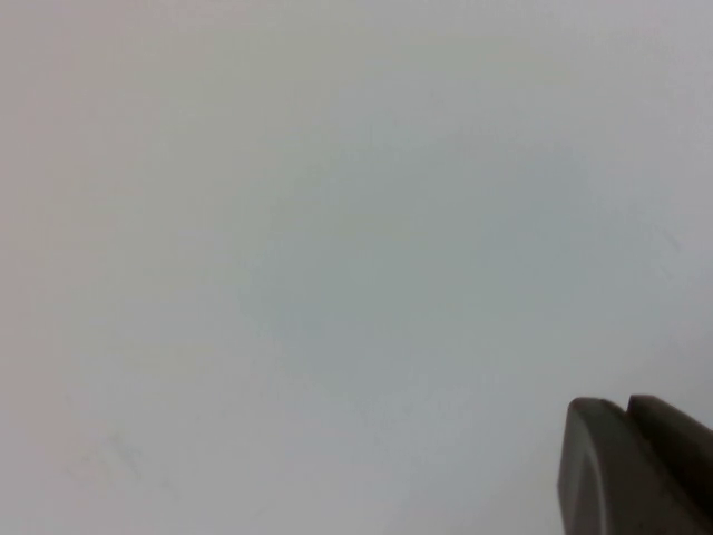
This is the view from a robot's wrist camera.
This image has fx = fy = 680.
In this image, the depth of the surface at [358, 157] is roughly 29 centimeters.
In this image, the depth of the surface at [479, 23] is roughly 29 centimeters.
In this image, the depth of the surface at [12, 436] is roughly 29 centimeters.
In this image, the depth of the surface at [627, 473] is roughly 9 centimeters.
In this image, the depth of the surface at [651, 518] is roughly 8 centimeters.
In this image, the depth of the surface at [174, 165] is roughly 30 centimeters.
